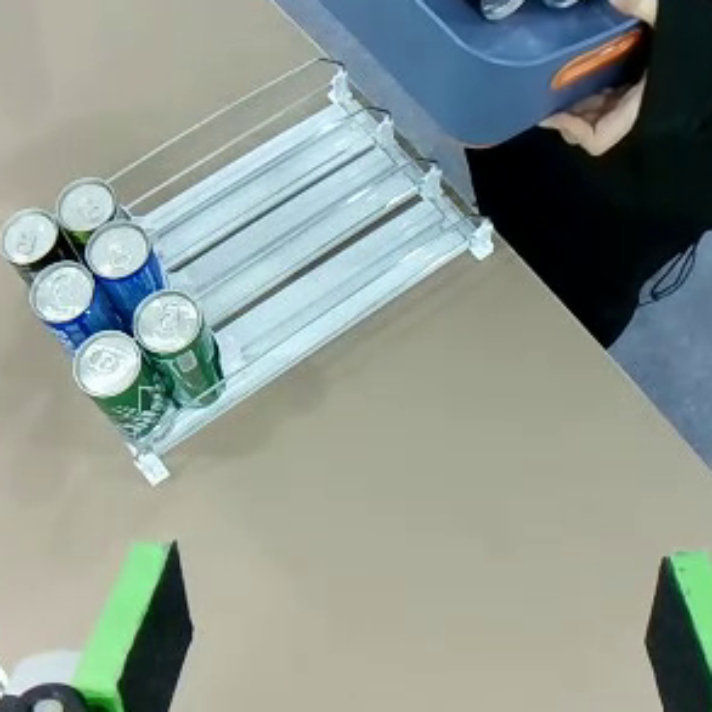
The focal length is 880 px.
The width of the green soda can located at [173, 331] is five centimetres.
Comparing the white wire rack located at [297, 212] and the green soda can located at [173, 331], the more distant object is the white wire rack.
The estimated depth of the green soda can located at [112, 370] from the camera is sixty-one centimetres.
